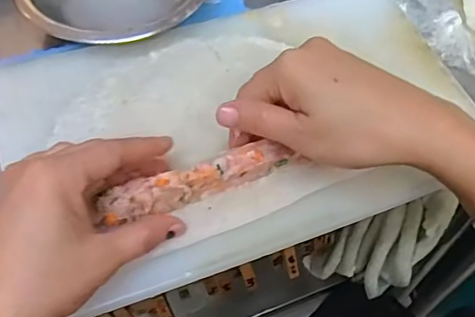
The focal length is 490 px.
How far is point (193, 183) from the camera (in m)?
0.307
